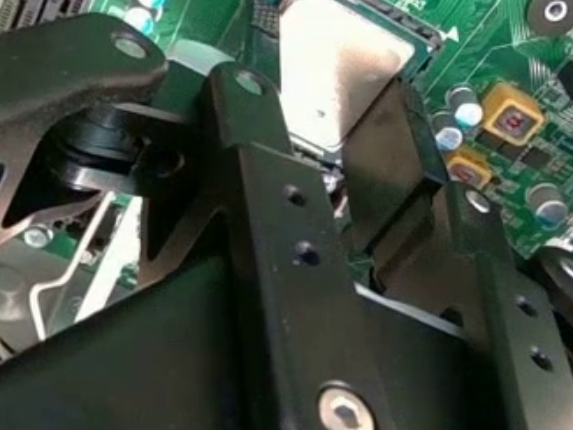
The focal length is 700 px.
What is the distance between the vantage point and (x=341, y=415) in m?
0.068

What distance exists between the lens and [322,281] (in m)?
0.083

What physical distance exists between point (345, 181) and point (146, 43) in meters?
0.059

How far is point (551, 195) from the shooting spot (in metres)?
0.169

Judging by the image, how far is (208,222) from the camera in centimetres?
9.8

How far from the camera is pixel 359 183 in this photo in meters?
0.148

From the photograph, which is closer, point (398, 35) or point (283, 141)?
point (283, 141)

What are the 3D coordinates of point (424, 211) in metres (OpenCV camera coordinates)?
(0.025, -0.001, 0.125)

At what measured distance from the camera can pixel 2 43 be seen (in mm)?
93

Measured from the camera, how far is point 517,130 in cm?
15.7

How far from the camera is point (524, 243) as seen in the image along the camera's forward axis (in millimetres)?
186

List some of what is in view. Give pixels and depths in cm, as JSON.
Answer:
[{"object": "cpu", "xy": [334, 50], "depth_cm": 14.6}]

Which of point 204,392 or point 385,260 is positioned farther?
point 385,260

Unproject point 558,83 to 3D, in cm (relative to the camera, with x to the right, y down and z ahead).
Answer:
(6.1, -3.0, 15.6)

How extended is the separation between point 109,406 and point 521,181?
13.4cm

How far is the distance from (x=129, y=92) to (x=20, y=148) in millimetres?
20

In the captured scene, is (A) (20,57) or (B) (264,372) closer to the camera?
(B) (264,372)

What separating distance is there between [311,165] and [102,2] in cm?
7.4
